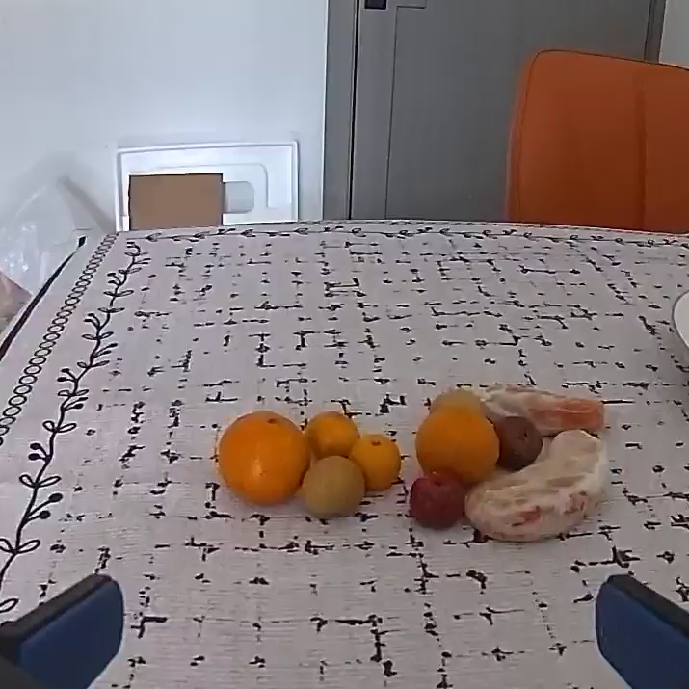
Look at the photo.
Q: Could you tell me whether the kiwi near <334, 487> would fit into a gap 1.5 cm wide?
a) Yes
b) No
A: b
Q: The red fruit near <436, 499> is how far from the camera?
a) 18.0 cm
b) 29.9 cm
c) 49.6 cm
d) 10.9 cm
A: b
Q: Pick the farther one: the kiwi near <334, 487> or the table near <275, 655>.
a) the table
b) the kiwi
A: b
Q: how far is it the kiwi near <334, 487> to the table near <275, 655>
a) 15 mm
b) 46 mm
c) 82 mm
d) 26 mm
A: c
